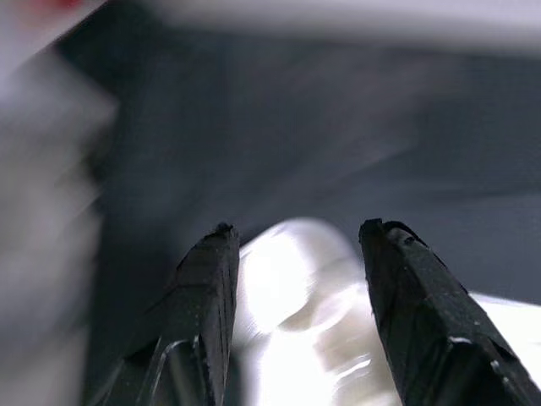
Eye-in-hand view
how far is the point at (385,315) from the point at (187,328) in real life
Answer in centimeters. Roughly 4.6 centimeters.
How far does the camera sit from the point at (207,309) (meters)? Its depth is about 0.065 meters.
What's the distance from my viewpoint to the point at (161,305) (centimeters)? Maybe 6.6 centimeters.
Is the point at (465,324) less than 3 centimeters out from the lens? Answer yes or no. No.
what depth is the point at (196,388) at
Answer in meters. Somewhere near 0.062 meters.
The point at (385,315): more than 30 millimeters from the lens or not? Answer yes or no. Yes.
